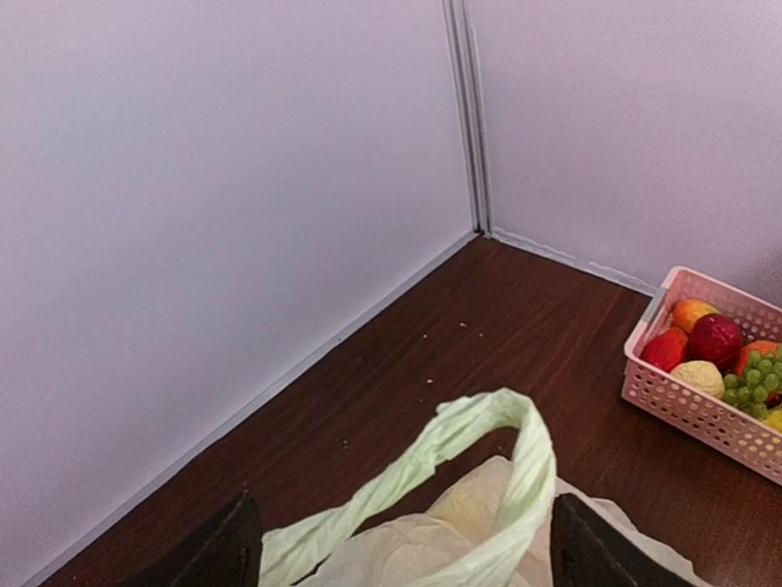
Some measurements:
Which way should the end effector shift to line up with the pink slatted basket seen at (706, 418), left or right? right
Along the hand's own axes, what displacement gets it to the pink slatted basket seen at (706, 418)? right 32.5 centimeters, down 16.7 centimeters, forward 20.8 centimeters
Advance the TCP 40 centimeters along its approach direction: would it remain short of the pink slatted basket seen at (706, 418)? no
